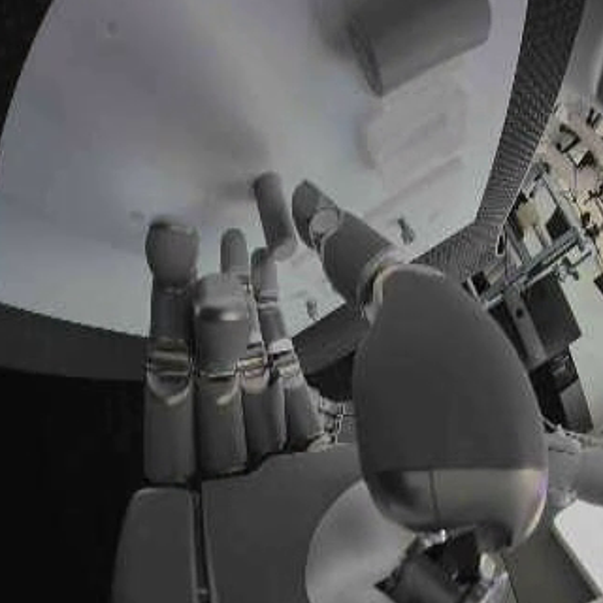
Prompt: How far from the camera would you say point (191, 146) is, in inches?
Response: About 4.0 in.

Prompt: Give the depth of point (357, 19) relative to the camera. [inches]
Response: About 3.0 in.

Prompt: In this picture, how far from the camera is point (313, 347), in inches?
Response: About 21.4 in.

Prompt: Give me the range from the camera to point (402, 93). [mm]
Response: About 122 mm.

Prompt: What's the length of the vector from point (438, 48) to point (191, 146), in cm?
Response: About 11.3 cm.

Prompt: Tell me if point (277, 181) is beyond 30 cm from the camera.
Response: No.

